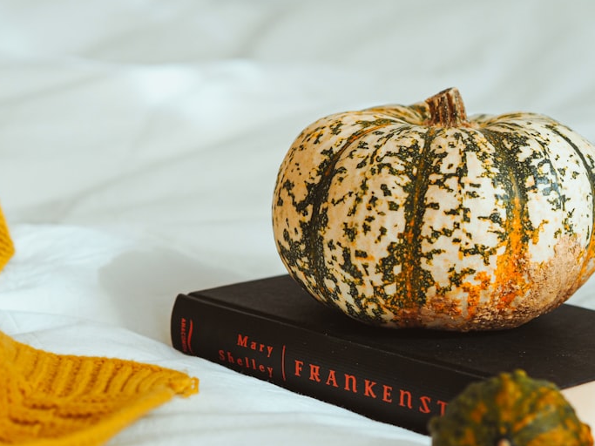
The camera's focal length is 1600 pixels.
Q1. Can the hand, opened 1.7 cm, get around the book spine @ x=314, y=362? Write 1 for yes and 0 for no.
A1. 0

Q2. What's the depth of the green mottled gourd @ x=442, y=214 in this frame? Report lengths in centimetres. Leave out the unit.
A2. 68.7

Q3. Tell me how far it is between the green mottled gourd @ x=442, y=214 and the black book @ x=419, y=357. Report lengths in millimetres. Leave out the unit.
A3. 62

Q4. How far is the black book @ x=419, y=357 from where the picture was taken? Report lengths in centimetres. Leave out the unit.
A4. 67.9

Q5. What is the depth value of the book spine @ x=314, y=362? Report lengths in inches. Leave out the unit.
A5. 28.5

